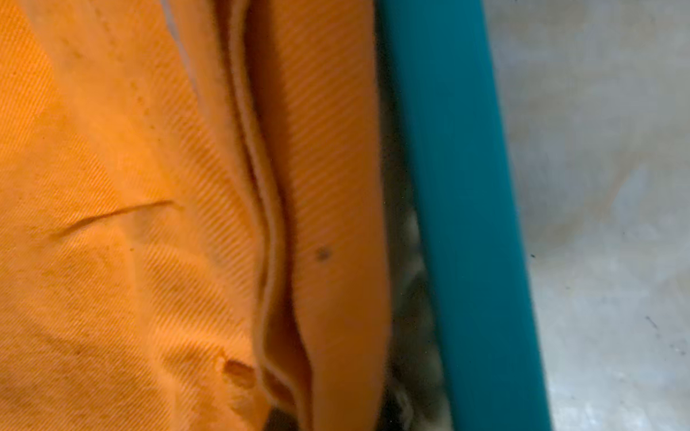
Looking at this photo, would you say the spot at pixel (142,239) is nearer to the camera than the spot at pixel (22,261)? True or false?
True.
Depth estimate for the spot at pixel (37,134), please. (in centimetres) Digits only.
14.5
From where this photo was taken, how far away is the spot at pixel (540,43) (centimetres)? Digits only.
15.1
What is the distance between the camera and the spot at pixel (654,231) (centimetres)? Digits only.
15.4
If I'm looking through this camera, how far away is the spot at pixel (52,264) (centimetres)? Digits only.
15.6
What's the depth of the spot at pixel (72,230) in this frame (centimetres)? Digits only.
15.1
